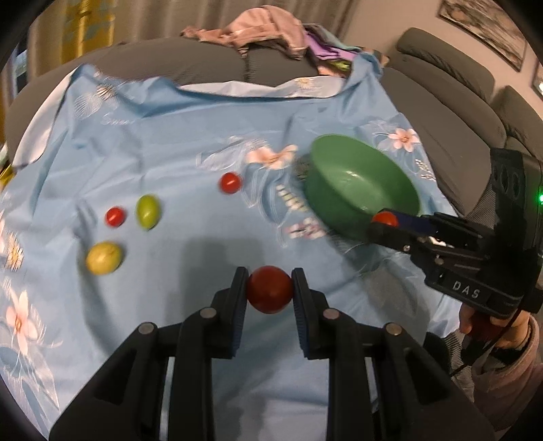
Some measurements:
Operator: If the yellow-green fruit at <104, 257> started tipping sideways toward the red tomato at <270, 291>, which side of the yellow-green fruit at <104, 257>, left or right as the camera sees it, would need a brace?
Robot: Right
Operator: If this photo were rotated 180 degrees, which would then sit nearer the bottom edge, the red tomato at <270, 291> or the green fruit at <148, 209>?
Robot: The green fruit
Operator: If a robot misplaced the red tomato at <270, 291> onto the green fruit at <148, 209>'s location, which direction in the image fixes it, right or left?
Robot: Right
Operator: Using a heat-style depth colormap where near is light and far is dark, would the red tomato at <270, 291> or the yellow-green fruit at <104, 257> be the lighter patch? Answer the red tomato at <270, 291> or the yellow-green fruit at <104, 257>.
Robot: The red tomato
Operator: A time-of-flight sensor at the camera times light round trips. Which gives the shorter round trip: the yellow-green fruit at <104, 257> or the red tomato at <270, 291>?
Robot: The red tomato
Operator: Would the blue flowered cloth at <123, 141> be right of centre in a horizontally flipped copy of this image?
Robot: Yes
